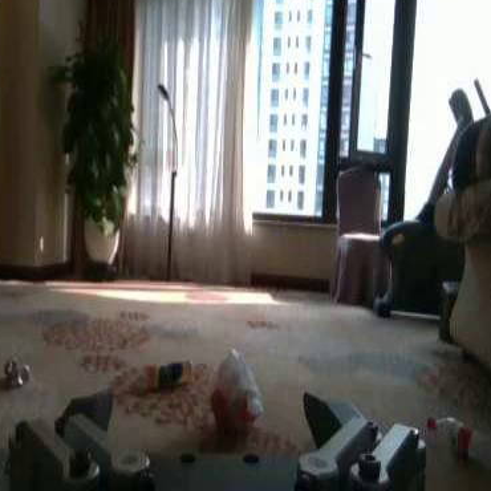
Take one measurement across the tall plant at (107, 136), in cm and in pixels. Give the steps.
Physical span ≈ 61.8 cm
Endpoints: (62, 143), (133, 133)
Apparent span = sqrt((133 - 62)^2 + (143 - 133)^2) = 72 px
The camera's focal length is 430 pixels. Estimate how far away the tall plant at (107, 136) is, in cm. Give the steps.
Distance from the camera = focal length * physical span / apparent span = 430 * 61.8 / 72 = 369.1 cm
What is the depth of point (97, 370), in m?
1.745
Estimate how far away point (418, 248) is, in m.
3.070
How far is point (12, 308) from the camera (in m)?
2.669
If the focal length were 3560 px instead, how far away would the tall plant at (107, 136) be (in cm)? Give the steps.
Distance from the camera = focal length * physical span / apparent span = 3560 * 61.8 / 72 = 3055.7 cm
